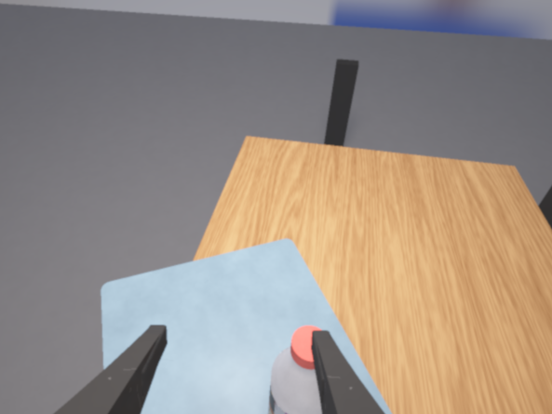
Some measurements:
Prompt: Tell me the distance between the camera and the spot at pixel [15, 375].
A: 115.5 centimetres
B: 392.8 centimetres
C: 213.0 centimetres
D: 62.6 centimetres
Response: A

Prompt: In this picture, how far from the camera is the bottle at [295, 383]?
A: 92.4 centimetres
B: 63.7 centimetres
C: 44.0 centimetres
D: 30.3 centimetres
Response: D

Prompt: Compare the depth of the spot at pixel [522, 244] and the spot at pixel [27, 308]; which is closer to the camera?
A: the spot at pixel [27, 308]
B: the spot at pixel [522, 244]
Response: B

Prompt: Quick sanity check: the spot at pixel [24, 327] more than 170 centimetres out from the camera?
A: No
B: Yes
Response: A

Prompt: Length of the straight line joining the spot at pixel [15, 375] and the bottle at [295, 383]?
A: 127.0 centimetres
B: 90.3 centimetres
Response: A

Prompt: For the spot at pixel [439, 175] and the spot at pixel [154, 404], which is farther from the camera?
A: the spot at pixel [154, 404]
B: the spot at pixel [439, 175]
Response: B

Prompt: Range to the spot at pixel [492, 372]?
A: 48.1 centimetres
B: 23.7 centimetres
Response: A

